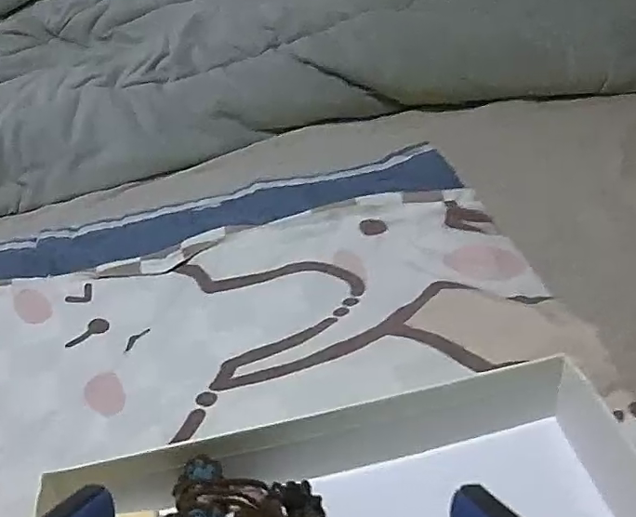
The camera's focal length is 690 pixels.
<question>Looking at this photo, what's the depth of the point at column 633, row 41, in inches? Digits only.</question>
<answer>32.5</answer>
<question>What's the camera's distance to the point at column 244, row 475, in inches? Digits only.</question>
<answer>14.8</answer>
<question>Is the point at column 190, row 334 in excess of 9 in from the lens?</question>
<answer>yes</answer>
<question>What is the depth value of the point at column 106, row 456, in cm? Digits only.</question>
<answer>41.9</answer>
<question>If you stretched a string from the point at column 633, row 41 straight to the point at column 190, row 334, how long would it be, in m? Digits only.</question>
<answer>0.700</answer>
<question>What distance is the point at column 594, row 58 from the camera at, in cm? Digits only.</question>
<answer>81.7</answer>
